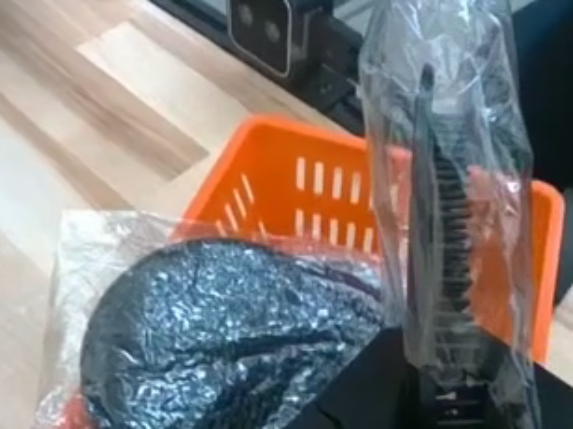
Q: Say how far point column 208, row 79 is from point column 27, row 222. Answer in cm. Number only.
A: 11.3
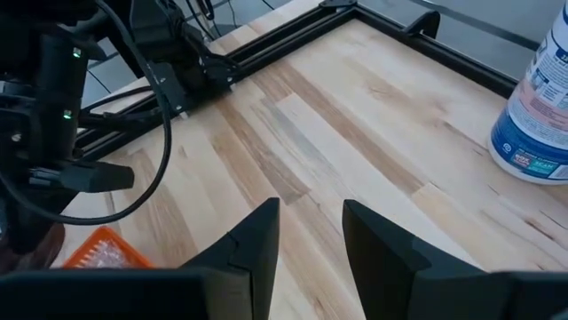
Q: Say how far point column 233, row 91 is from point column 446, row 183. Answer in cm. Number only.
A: 40.2
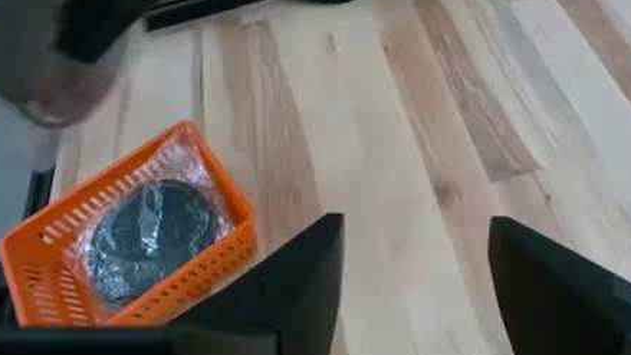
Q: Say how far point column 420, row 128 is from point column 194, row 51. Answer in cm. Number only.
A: 26.3
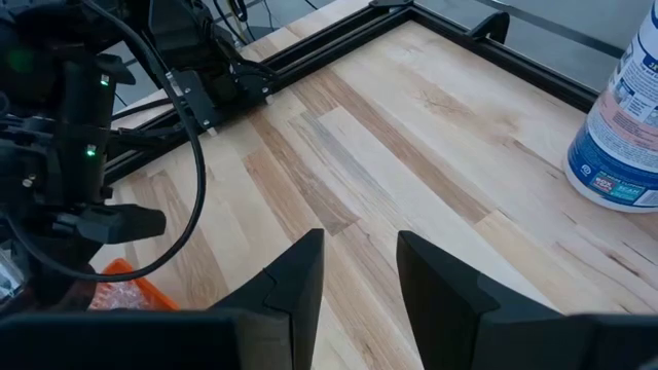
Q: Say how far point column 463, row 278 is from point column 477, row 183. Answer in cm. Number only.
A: 36.3
